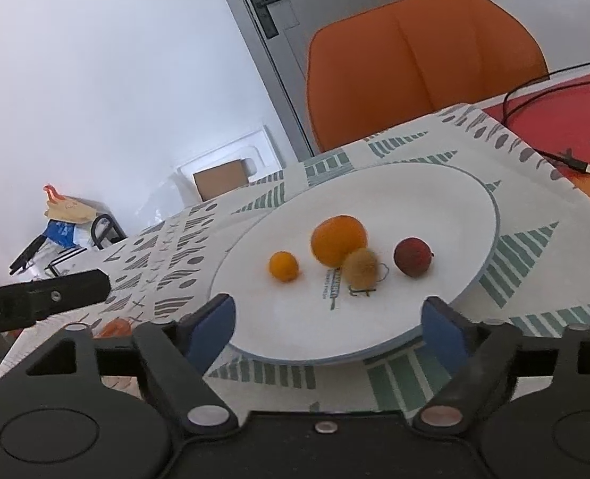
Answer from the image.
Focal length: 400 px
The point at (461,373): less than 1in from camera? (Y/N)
N.

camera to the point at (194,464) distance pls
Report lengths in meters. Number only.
0.049

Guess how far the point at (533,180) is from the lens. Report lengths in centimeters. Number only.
26.9

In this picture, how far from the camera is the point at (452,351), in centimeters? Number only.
10.0

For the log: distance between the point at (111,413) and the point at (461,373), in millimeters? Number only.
64

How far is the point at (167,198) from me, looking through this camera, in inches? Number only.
66.6

